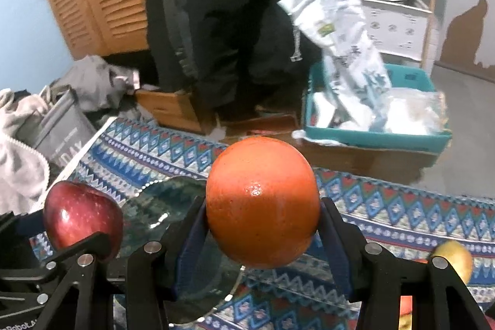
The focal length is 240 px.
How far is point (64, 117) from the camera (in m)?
0.518
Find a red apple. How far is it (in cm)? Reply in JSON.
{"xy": [76, 210], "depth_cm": 11.5}
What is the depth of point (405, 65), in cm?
61.5
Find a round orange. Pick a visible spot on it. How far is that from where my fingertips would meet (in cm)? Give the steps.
Where the fingertips would meet: pixel (265, 208), depth ≈ 12.9 cm
Round orange: pixel (263, 205), depth ≈ 9.0 cm
Ahead = object depth - fingertip depth = 9.0 - 12.9 = -3.9 cm
Right of the fingertips ≈ -0.1 cm
Down from the fingertips ≈ -1.2 cm
Distance = √(ahead² + right² + down²) = √((-3.9)² + (-0.1)² + (-1.2)²) = 4.1 cm
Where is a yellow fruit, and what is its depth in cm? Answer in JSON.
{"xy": [450, 250], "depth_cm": 22.4}
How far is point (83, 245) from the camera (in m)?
0.101
